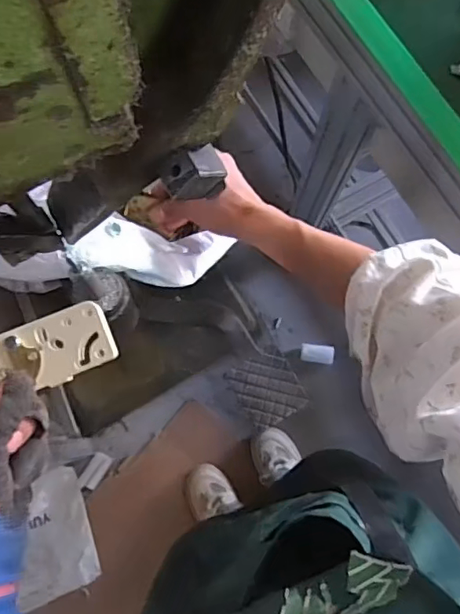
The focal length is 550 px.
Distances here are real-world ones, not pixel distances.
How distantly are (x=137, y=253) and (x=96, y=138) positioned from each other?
299 mm

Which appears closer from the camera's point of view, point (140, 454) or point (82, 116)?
point (82, 116)

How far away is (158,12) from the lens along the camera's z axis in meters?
0.185

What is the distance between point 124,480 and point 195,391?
0.845ft

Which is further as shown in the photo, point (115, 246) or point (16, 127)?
point (115, 246)

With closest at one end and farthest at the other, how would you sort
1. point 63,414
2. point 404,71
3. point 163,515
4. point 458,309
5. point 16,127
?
point 16,127, point 458,309, point 404,71, point 63,414, point 163,515

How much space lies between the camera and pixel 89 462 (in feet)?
4.346

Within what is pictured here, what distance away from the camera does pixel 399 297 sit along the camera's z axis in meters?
0.359

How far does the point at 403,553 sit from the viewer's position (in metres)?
0.449

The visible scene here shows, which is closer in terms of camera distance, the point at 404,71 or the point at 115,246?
the point at 115,246

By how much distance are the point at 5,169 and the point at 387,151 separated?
0.747 metres

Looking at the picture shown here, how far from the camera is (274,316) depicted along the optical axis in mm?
1395

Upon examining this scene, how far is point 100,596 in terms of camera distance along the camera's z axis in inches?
50.48

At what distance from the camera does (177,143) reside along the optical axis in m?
0.216

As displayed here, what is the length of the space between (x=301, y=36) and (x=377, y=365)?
0.692 metres

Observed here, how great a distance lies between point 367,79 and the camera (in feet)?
2.308

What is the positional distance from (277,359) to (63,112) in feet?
3.617

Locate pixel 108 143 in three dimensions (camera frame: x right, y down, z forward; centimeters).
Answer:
(-4.2, -5.6, 18.4)

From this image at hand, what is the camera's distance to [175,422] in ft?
4.474

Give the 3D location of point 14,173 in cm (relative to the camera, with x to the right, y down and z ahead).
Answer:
(-6.8, -4.2, 17.1)

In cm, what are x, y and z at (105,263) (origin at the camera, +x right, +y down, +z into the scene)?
(-10.3, -3.7, 45.4)

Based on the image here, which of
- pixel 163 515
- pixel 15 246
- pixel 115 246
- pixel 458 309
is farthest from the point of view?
pixel 163 515

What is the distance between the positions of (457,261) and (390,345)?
84 millimetres
